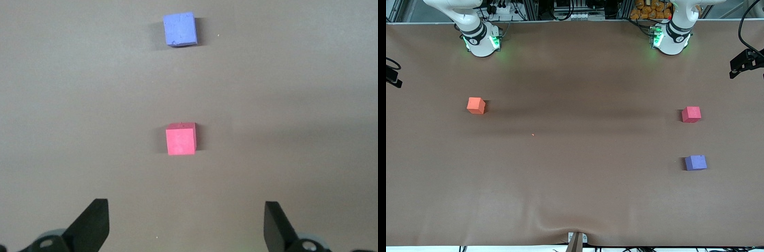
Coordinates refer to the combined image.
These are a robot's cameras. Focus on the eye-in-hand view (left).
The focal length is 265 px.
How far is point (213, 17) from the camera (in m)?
0.581
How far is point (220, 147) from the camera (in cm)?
63.5
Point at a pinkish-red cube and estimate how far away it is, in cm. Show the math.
Location: (181, 139)
Endpoints: (165, 140), (195, 138)
Size in the image = sqrt((195 - 165)**2 + (140 - 138)**2) = 30 px
True size ~ 6.5 cm
Distance from the camera = focal length * true size / size in the image = 265 * 6.5 / 30 = 57.4 cm
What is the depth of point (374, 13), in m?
0.569
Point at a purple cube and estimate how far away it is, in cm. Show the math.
Location: (179, 28)
Endpoints: (178, 12), (182, 46)
Size in the image = sqrt((182 - 178)**2 + (46 - 12)**2) = 34 px
True size ~ 6.6 cm
Distance from the camera = focal length * true size / size in the image = 265 * 6.6 / 34 = 51.4 cm
